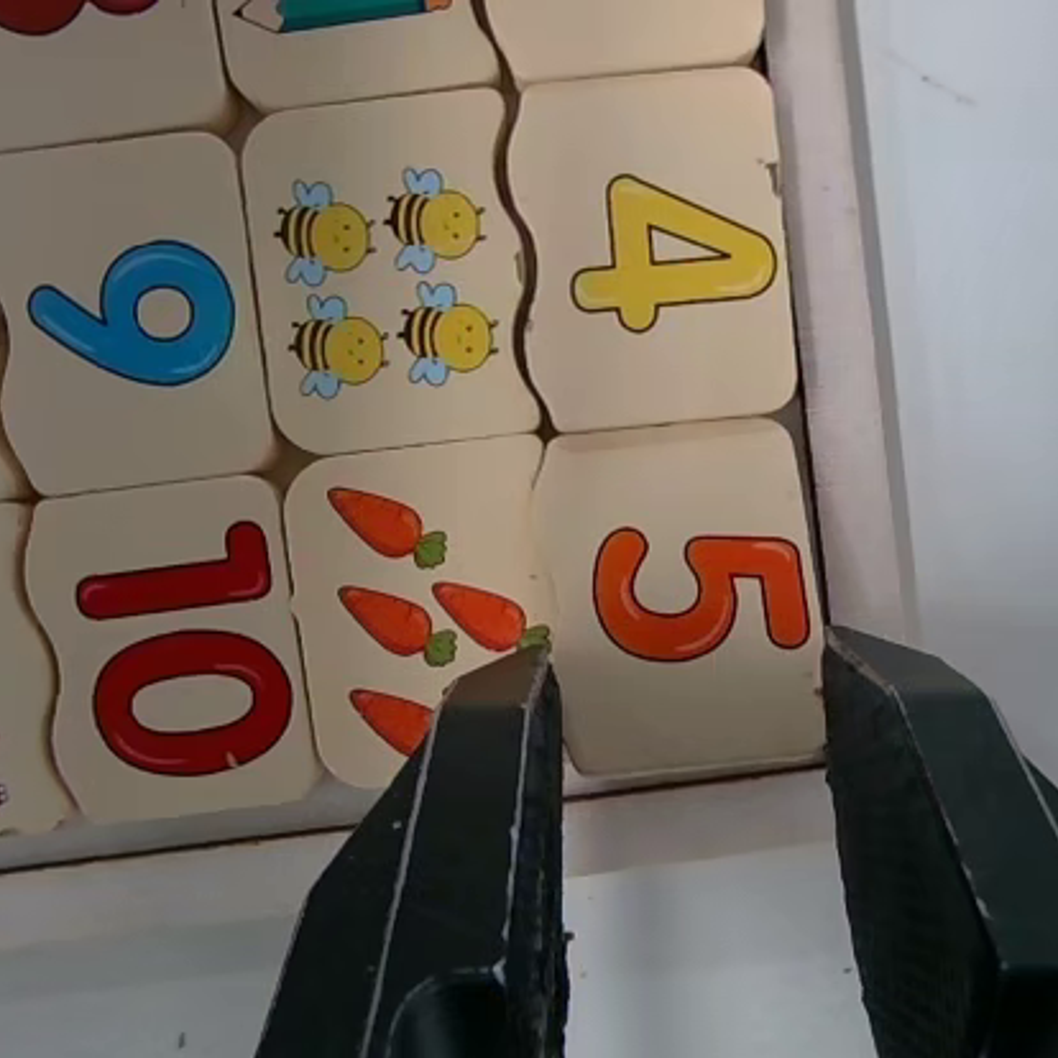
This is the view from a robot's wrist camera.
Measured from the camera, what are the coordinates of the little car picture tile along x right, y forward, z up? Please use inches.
-0.8, 4.0, 1.5
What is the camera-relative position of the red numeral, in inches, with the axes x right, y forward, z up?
0.5, 4.0, 0.2
